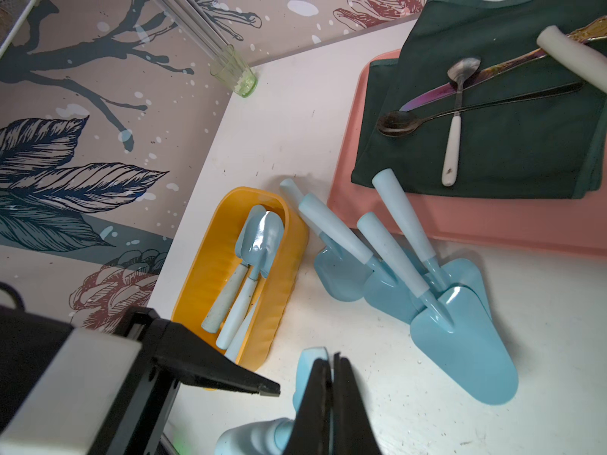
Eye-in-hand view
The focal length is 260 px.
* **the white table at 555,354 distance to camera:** 19.5 centimetres
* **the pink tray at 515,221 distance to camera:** 23.4 centimetres
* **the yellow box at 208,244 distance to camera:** 42.4 centimetres
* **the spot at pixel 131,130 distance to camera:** 58.6 centimetres
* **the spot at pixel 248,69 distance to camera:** 58.8 centimetres
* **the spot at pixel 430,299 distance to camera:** 24.7 centimetres
